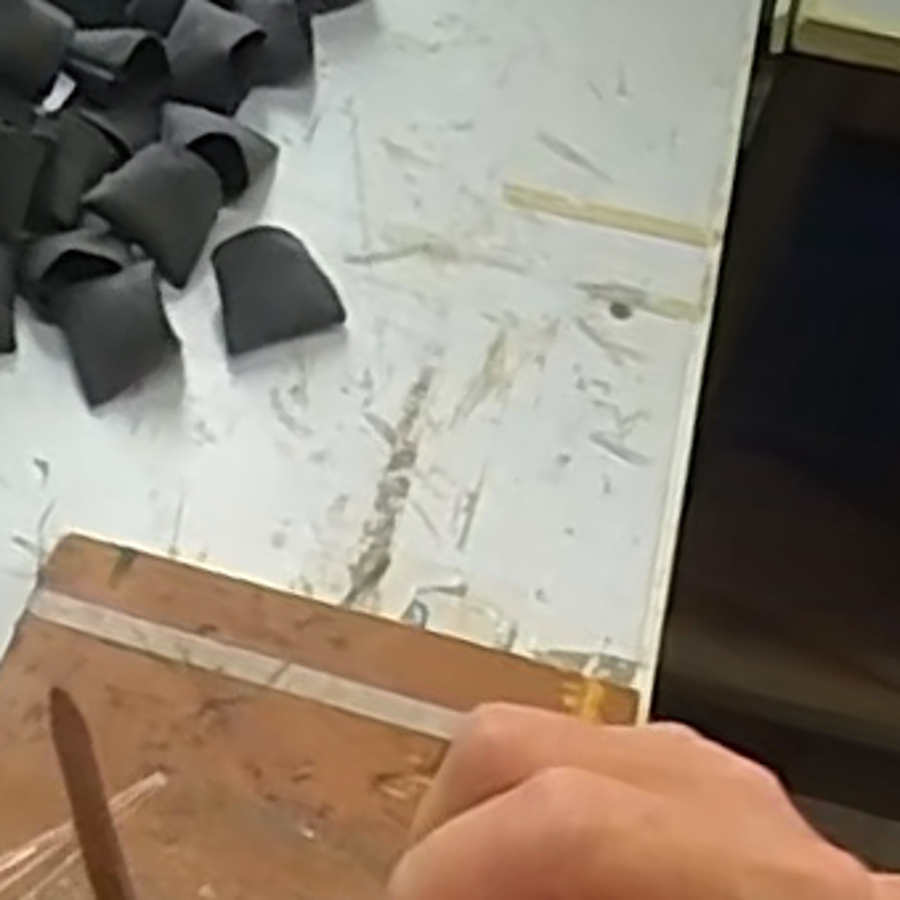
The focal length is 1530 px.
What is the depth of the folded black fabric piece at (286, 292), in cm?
52.0
